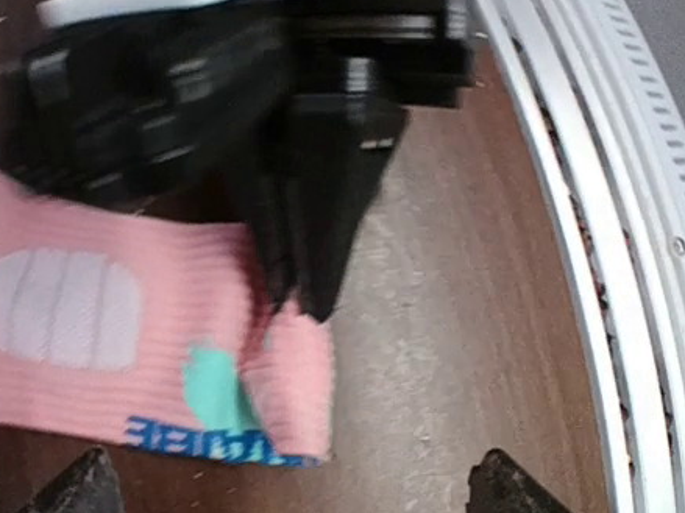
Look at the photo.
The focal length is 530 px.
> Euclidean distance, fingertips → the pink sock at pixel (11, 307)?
122 mm
